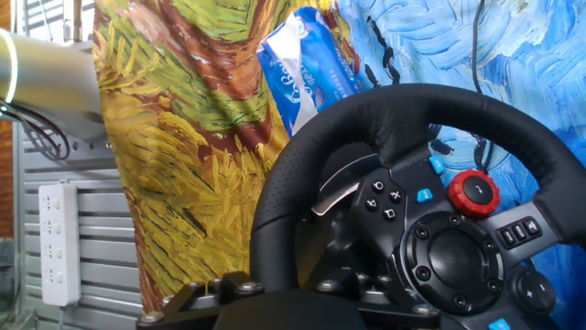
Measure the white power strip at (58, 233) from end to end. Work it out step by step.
Real span ≈ 19.4 cm
Opposite edges: (57, 184), (61, 305)
Apparent span = √((61 − 57)² + (305 − 184)²) = 121 px
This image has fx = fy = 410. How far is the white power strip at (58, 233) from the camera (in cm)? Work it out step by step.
Distance from the camera = focal length × real span ÷ apparent span = 410 × 19.4 ÷ 121 = 65.7 cm
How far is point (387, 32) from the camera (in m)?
0.45
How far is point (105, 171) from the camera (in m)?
0.68
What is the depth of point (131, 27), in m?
0.62
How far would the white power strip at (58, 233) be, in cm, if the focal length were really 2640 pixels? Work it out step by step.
Distance from the camera = focal length × real span ÷ apparent span = 2640 × 19.4 ÷ 121 = 423.3 cm
